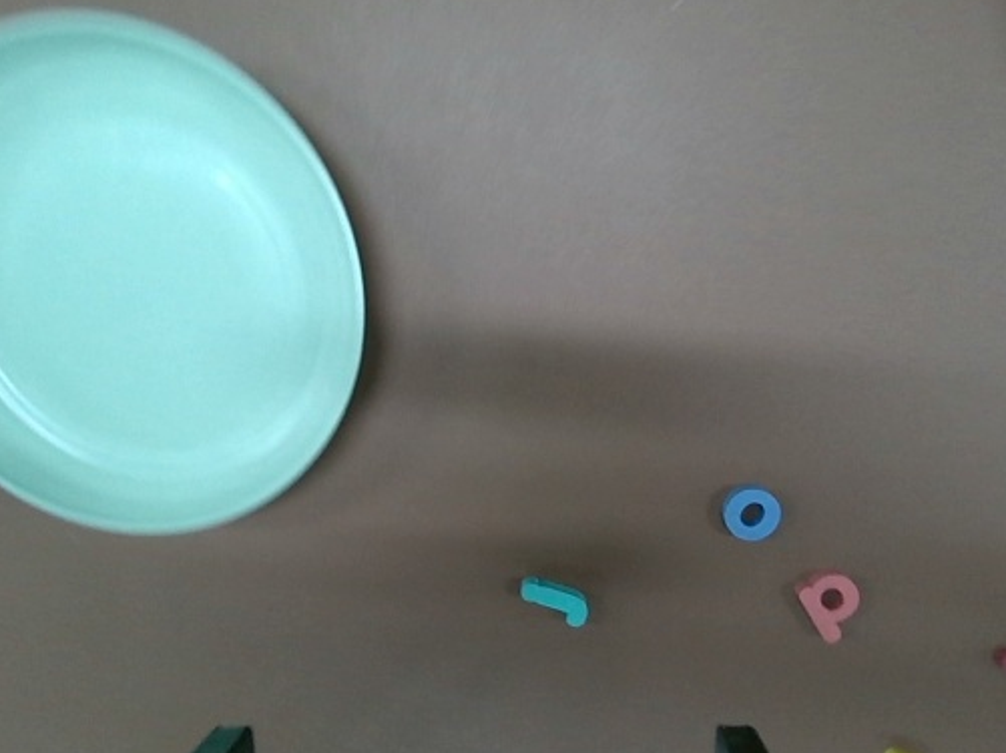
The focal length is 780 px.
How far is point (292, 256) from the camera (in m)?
0.31
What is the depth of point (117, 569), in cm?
36.1
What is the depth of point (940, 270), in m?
0.32
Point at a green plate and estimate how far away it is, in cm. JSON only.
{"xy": [125, 298], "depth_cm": 32.1}
